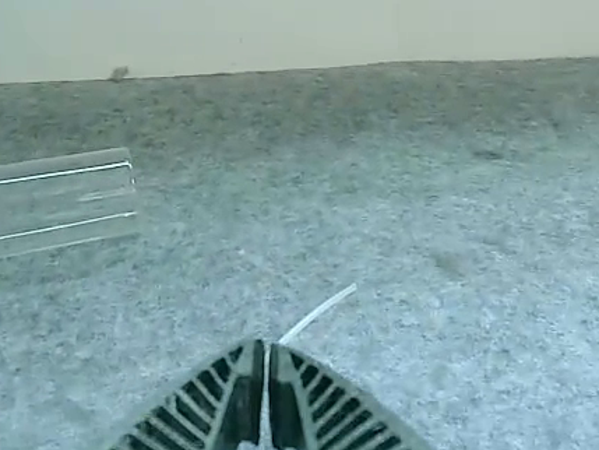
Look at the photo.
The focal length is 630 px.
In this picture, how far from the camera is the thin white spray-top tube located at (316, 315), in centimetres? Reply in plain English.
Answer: The depth of the thin white spray-top tube located at (316, 315) is 27.2 centimetres.
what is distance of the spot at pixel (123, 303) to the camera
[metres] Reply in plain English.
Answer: The spot at pixel (123, 303) is at a depth of 0.274 metres.
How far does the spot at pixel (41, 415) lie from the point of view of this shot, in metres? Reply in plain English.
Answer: The spot at pixel (41, 415) appears at a camera distance of 0.229 metres.
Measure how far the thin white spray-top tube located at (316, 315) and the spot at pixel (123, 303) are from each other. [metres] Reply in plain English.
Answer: The thin white spray-top tube located at (316, 315) and the spot at pixel (123, 303) sit about 0.084 metres from each other.
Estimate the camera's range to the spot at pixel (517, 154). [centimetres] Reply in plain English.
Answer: The spot at pixel (517, 154) appears at a camera distance of 38.2 centimetres.
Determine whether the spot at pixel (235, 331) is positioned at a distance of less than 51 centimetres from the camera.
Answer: Yes.
